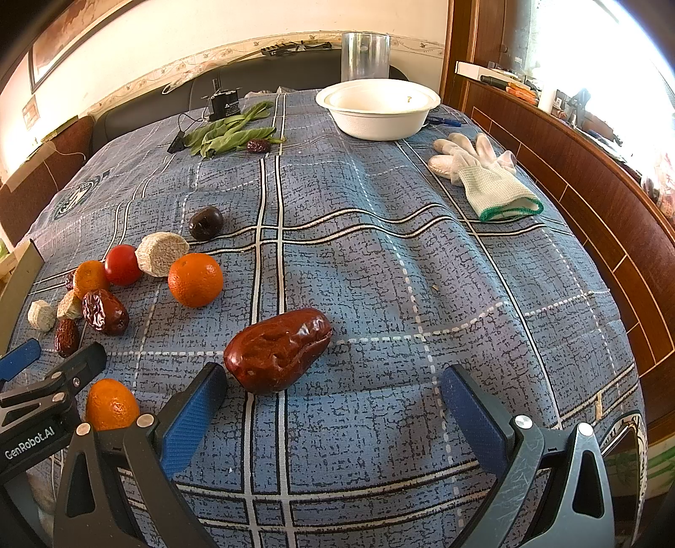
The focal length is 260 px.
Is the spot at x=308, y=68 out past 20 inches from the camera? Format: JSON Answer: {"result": true}
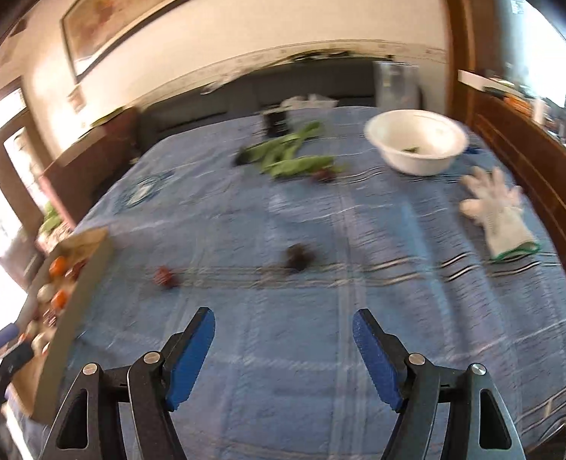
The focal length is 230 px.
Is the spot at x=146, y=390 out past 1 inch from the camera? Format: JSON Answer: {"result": true}
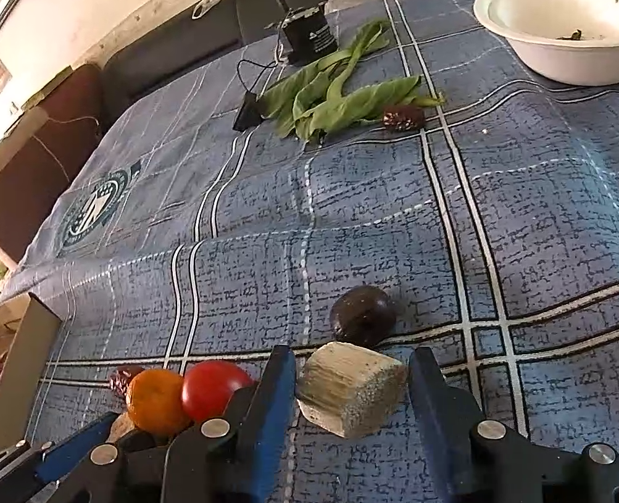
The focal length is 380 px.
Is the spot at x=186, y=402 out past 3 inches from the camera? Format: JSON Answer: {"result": true}
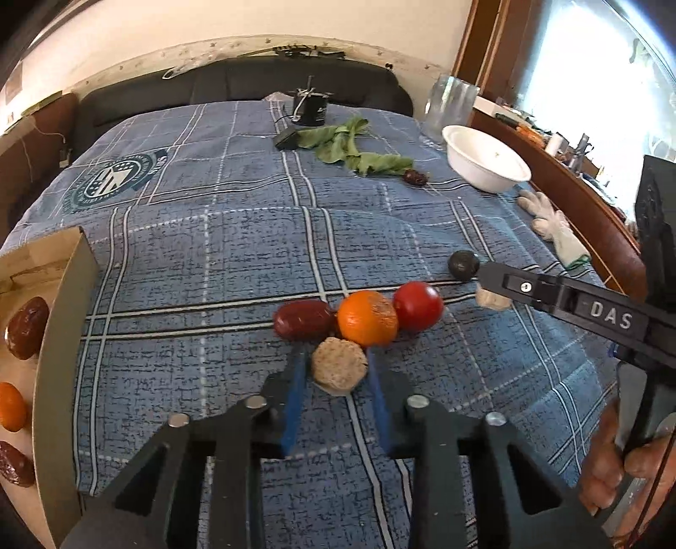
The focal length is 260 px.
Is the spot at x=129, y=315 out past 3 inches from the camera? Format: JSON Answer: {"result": true}
